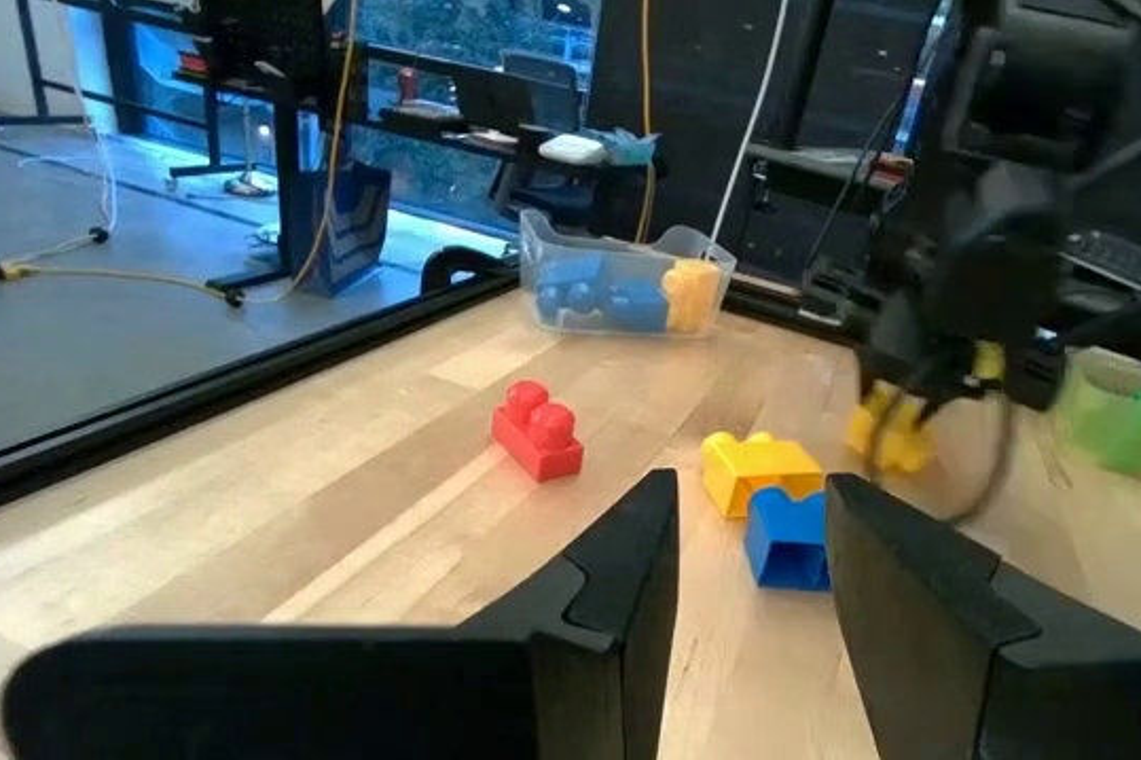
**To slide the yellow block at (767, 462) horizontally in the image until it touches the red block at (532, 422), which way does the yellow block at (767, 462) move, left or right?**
left

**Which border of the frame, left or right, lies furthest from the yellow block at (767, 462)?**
left

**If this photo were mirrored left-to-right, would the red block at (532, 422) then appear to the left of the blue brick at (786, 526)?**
no

